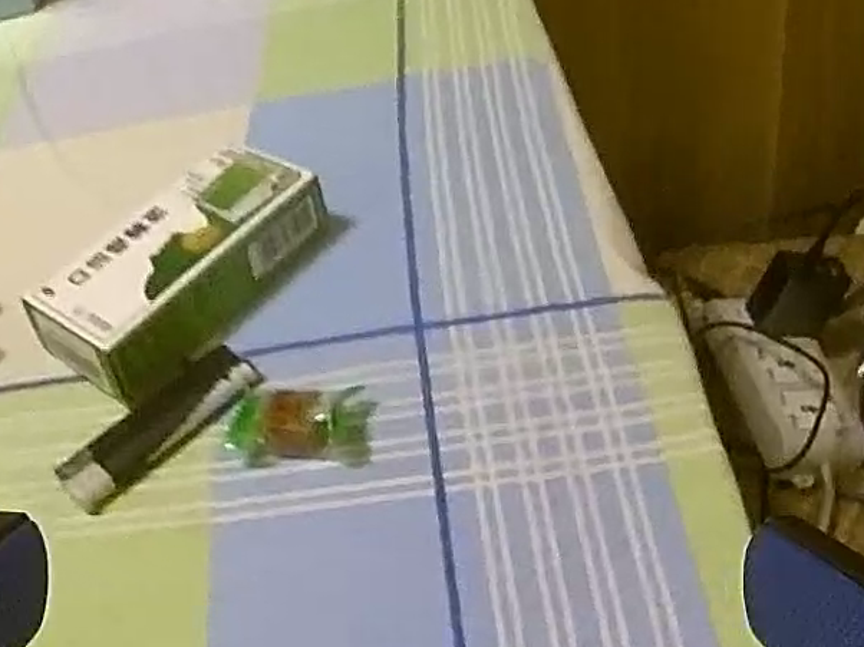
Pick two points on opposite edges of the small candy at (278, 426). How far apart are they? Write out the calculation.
True span ≈ 4.8 cm
Edges: (227, 426), (368, 426)
Span in the image = 368 - 227 = 141 px
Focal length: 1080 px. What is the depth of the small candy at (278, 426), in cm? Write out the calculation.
Depth = focal length * true span / span in the image = 1080 * 4.8 / 141 = 36.8 cm
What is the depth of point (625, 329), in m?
0.385
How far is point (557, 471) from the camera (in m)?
0.341
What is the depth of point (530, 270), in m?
0.414
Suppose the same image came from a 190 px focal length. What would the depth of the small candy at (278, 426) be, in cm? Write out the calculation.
Depth = focal length * true span / span in the image = 190 * 4.8 / 141 = 6.5 cm
